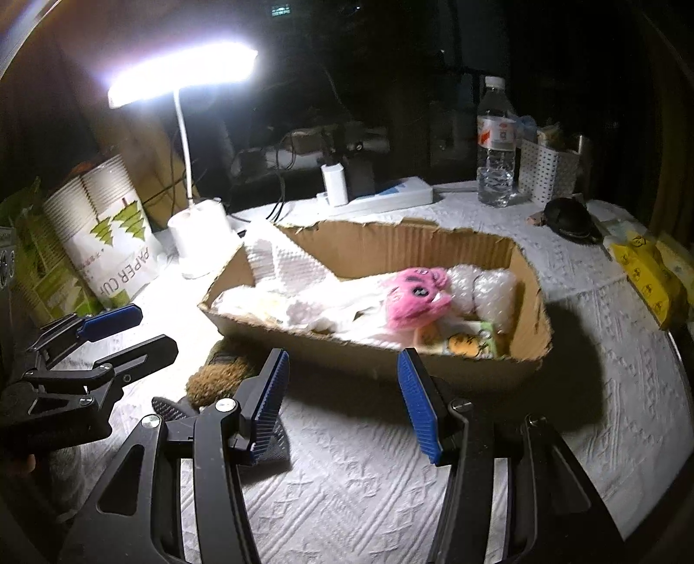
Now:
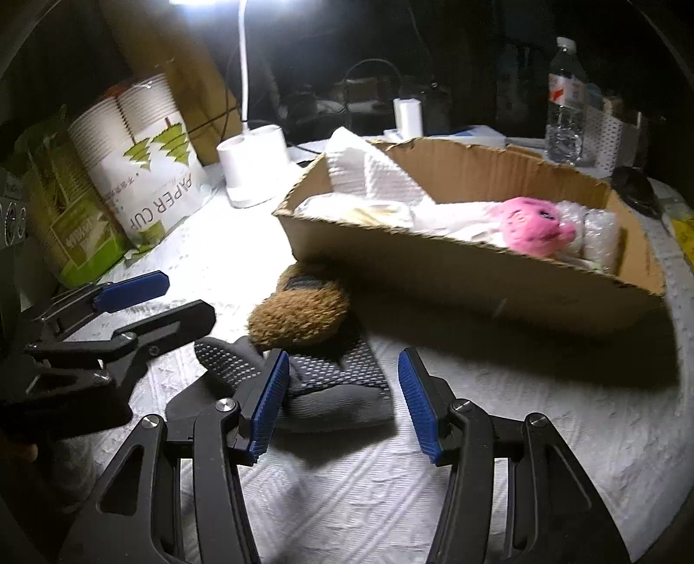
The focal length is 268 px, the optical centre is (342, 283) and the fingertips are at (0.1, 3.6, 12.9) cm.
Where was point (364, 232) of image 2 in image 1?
[252, 328]
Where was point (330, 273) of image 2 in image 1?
[241, 350]
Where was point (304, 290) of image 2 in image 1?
[221, 365]
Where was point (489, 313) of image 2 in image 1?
[372, 377]
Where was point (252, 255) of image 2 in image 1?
[195, 327]
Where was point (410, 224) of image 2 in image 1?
[288, 317]
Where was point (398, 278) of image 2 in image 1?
[291, 355]
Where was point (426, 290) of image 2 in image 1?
[314, 363]
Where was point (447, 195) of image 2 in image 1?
[350, 269]
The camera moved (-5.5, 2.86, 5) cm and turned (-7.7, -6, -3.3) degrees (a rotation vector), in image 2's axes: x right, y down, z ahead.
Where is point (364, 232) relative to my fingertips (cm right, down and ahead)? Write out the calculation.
Match in image 1: (252, 328)
Lens distortion: small
Without the rotation = (252, 328) rotated by (7.7, 6, 3.3) degrees = (282, 287)
Parallax in x = 282 − 364 = -82 px
Pixels from centre = 282 − 342 = -60 px
Depth = (focal length × move right − pixels from centre × move ahead) ÷ parallax = (268 × (-5.5) − (-60) × 5) ÷ (-82) = (-1474 − (-300)) ÷ (-82) = -1174 ÷ (-82) = 14.3 cm
Right of the camera = (x − centre x) × depth ÷ focal length = (364 − 342) × 14.3 ÷ 268 = 1.2 cm
Down from the camera = (y − centre y) × depth ÷ focal length = (232 − 283) × 14.3 ÷ 268 = -2.7 cm
From the fingertips = (right, down, depth) − fingertips = (1.2, -2.7, 14.3) − (0.1, 3.6, 12.9) = (1.1, -6.3, 1.4) cm
Between the fingers? no
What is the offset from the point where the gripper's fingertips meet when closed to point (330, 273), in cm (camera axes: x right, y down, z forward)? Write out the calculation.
Match in image 1: (241, 350)
Lens distortion: too large to triangulate
Depth by eye ≈ 16.6 cm
Right of the camera = (x − centre x) × depth ÷ focal length = (330 − 342) × 16.6 ÷ 268 = -0.7 cm
Down from the camera = (y − centre y) × depth ÷ focal length = (273 − 283) × 16.6 ÷ 268 = -0.6 cm
From the fingertips = (right, down, depth) − fingertips = (-0.7, -0.6, 16.6) − (0.1, 3.6, 12.9) = (-0.8, -4.2, 3.7) cm
Between the fingers? no
